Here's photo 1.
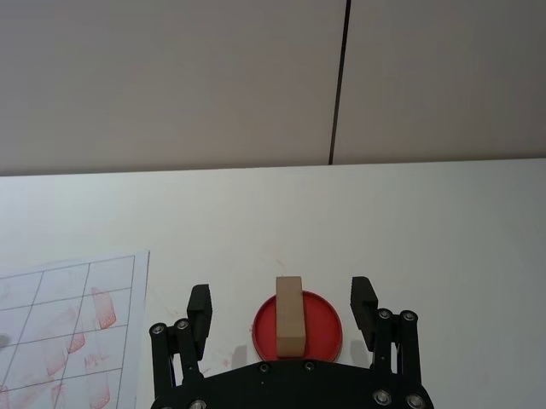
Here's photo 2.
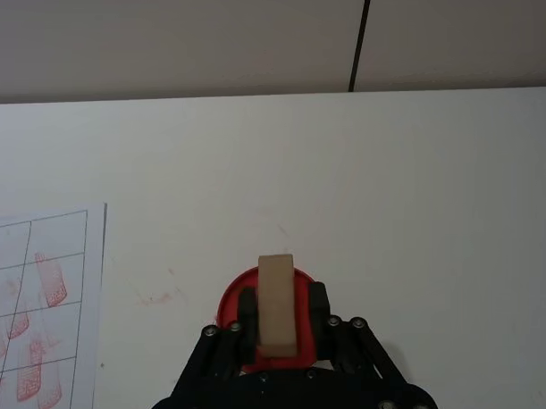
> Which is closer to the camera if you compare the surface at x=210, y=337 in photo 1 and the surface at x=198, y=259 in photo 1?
surface at x=210, y=337 in photo 1
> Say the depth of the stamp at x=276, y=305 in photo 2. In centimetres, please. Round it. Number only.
17
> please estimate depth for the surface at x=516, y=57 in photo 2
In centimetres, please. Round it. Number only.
28
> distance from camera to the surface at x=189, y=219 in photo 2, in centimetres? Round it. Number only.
24
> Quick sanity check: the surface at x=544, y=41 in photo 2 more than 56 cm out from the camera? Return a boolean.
false
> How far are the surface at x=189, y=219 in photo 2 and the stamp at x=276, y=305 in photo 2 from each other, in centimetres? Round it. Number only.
10
